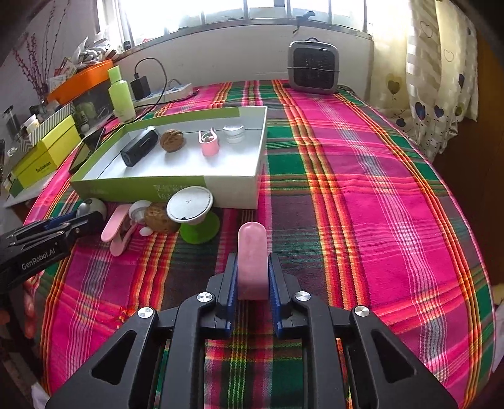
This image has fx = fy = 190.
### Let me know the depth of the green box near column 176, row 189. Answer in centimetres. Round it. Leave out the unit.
15

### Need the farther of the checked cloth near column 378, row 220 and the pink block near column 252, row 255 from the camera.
checked cloth

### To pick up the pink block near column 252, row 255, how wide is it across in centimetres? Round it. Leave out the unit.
2

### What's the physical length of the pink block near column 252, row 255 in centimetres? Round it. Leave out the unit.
5

